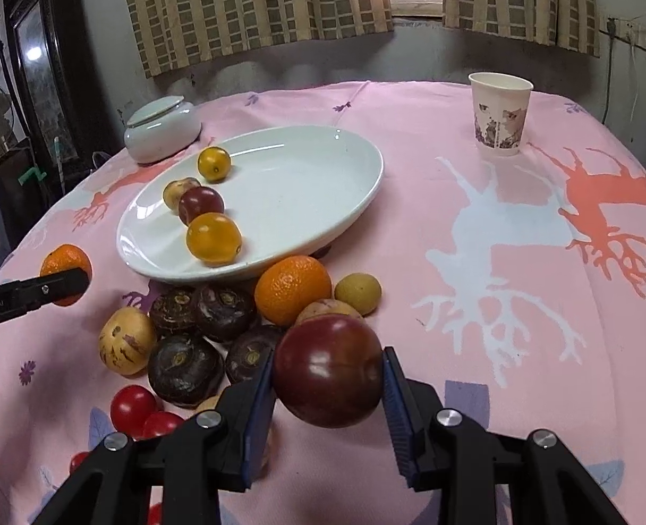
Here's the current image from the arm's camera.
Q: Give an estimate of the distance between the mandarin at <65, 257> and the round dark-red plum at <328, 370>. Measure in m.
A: 0.207
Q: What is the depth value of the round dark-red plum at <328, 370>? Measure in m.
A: 0.098
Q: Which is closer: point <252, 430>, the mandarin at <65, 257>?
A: point <252, 430>
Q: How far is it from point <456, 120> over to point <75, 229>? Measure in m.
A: 0.545
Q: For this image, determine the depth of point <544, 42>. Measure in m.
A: 0.538
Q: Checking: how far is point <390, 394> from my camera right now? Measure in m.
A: 0.093
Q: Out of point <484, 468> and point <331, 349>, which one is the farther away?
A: point <331, 349>
